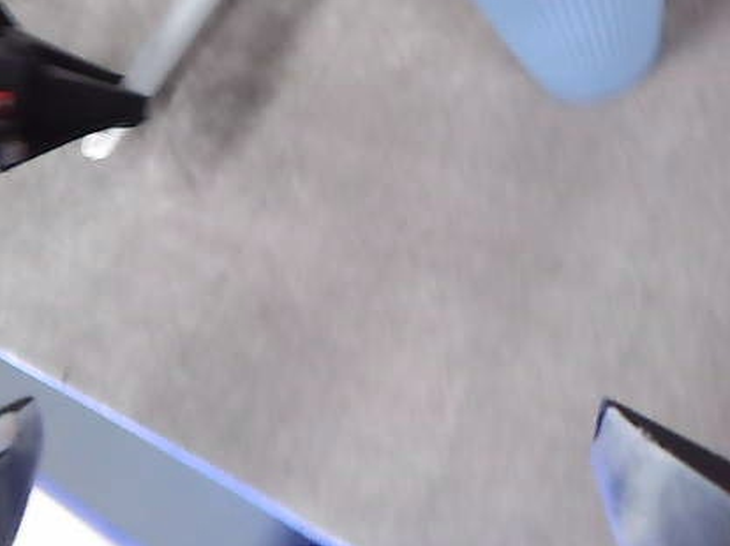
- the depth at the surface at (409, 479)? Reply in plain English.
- The z-distance from the camera to the surface at (409, 479) is 0.331 m.
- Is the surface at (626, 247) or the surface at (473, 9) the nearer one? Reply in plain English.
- The nearer to the camera, of the surface at (626, 247) and the surface at (473, 9), is the surface at (626, 247).
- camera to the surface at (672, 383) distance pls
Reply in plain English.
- The scene depth at the surface at (672, 383) is 0.302 m.
